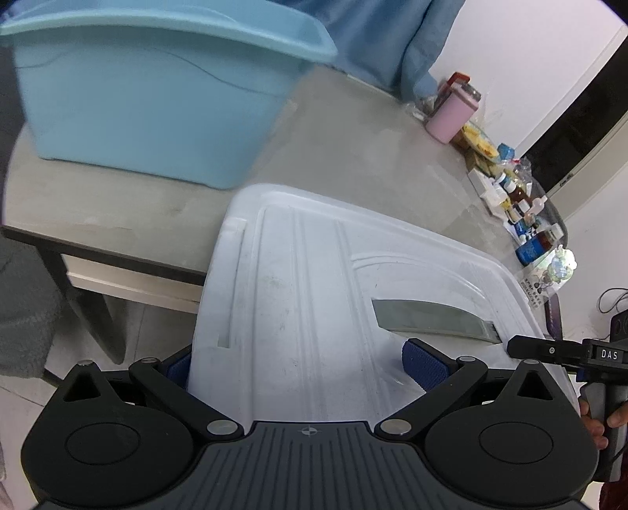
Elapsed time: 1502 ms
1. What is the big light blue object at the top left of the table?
a plastic storage bin
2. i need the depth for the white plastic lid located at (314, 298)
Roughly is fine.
roughly 15 centimetres
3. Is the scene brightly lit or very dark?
brightly lit
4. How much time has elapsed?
1502 ms
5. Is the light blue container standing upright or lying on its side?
upright
